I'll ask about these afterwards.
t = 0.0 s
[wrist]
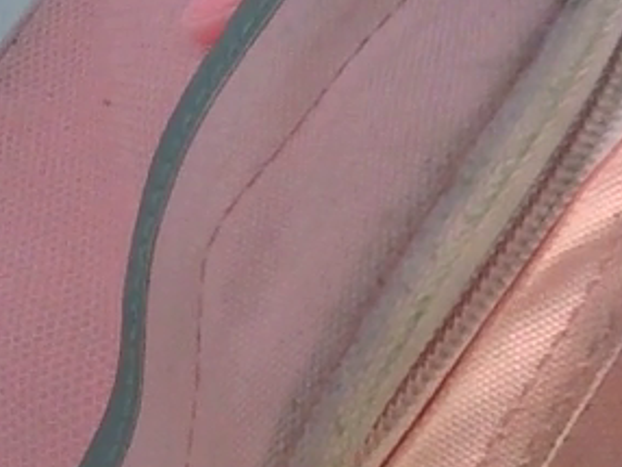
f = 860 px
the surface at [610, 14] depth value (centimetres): 10.2
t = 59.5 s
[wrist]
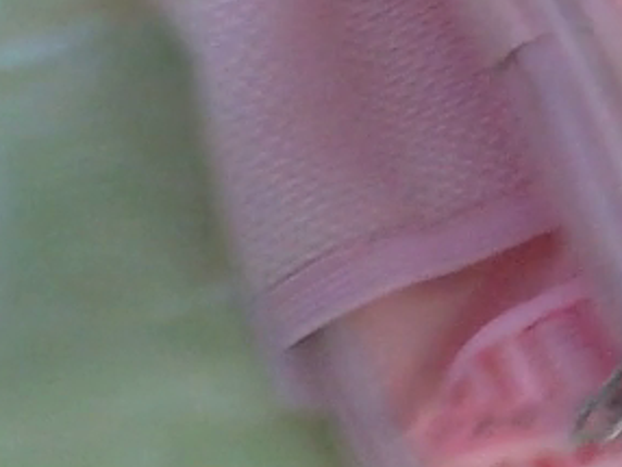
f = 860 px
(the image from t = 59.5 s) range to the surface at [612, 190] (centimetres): 13.9
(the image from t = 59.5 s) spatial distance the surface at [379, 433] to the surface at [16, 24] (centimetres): 11.9
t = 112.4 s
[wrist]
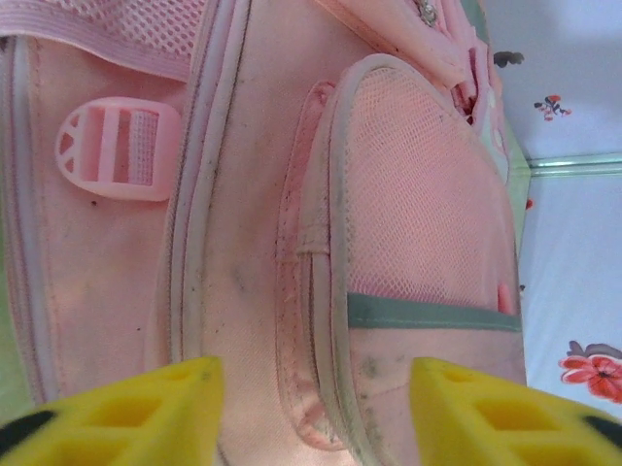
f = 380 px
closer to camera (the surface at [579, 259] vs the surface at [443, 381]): surface at [443, 381]
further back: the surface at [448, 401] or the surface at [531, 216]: surface at [531, 216]
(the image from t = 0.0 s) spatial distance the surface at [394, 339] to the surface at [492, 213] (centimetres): 1.8
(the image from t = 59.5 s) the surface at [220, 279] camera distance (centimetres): 18.9
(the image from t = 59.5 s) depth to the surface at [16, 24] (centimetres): 19.0
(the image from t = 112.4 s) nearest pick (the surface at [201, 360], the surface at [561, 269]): surface at [201, 360]
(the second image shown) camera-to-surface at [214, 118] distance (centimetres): 15.1
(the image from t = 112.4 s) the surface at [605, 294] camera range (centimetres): 63.6
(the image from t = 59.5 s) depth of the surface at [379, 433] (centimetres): 15.8
